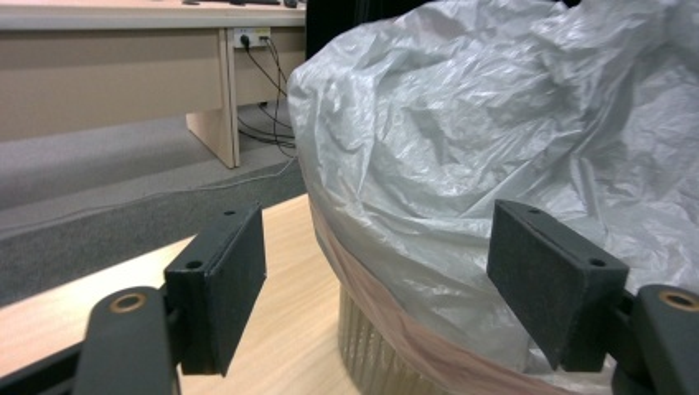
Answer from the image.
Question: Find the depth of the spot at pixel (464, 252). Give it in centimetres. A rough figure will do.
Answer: 15 centimetres

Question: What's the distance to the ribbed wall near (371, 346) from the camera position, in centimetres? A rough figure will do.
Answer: 29 centimetres

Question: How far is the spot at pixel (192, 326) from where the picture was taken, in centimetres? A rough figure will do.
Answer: 7 centimetres

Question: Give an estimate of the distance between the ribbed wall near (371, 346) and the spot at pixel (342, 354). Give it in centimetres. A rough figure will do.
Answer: 7 centimetres

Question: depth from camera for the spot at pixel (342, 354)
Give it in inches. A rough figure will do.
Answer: 14 inches

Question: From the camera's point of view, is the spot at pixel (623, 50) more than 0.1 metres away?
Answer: Yes

